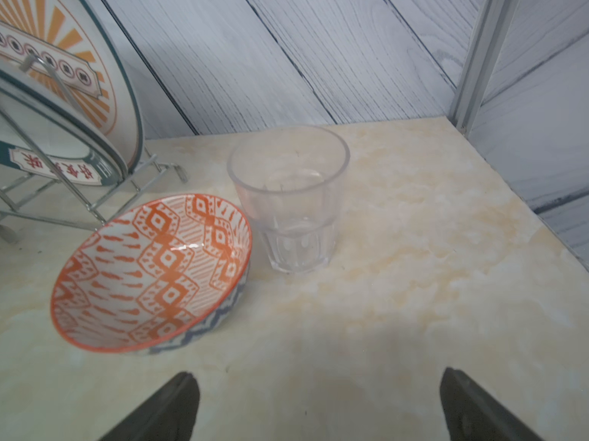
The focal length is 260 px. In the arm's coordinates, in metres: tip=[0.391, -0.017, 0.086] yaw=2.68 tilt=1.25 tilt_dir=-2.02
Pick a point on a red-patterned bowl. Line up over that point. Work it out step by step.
Red-patterned bowl: pixel (151, 274)
Spot straight below the gripper: (326, 417)
Offset right in the image: about -0.134 m
Offset up in the image: about 0.082 m
Image right, in the arm's axes = (cos(yaw), sin(yaw)) = (cos(2.68), sin(2.68)) = (-0.895, 0.445)
Image up, in the arm's axes = (-sin(yaw), cos(yaw)) = (-0.445, -0.895)
Move = offset right * image right + offset up * image up = -0.134 * (-0.895, 0.445) + 0.082 * (-0.445, -0.895) = (0.083, -0.133) m
Target = tip + move = (0.391, -0.017) + (0.083, -0.133) = (0.474, -0.150) m
Length of the move = sqrt(0.083^2 + (-0.133)^2) = 0.157 m
Lined up before the move (within 0.02 m)? 0.157 >= 0.02, so no
